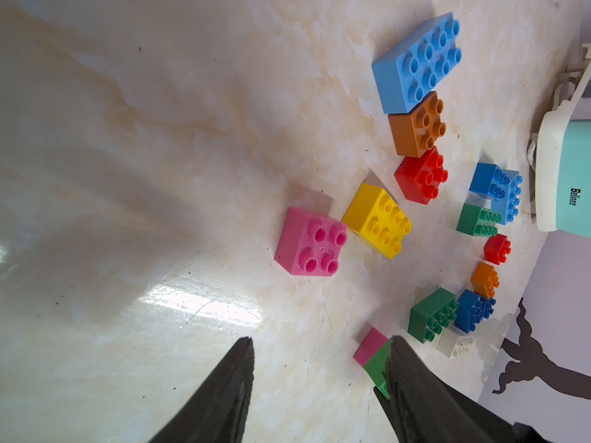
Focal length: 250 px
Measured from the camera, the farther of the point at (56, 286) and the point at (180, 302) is the point at (180, 302).
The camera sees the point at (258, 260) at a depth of 13.9 centimeters.
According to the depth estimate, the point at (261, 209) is 13.1 centimeters from the camera.
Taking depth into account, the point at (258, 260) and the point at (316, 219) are 3.9 centimeters apart.
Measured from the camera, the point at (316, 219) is 12.7 centimeters away.
